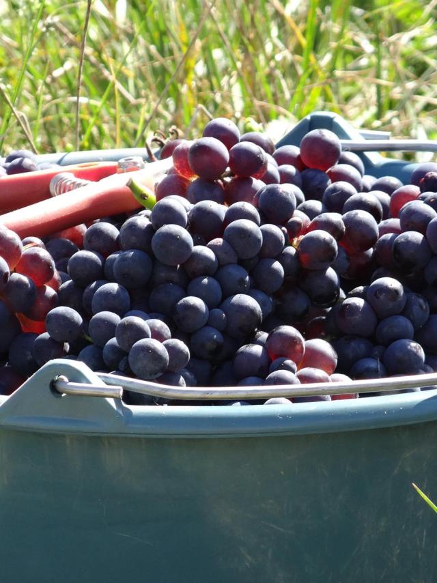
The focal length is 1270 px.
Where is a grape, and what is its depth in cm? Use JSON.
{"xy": [22, 354], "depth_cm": 48.8}
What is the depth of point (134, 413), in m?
0.415
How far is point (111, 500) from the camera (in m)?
0.431
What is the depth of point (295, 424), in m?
0.413
